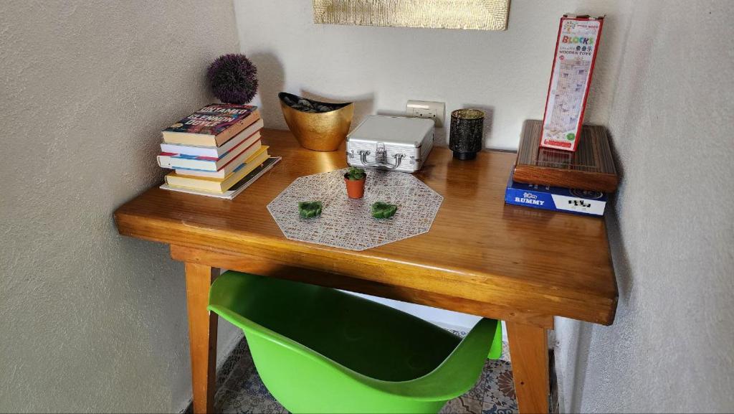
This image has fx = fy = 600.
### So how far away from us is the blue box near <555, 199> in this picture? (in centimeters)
119.8

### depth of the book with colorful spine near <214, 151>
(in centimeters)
125.1

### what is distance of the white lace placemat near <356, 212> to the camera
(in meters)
1.224

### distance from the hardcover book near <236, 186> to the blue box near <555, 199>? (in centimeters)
67.8

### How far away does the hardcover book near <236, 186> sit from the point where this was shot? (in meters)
1.326

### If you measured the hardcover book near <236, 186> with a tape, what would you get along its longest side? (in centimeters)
28.1

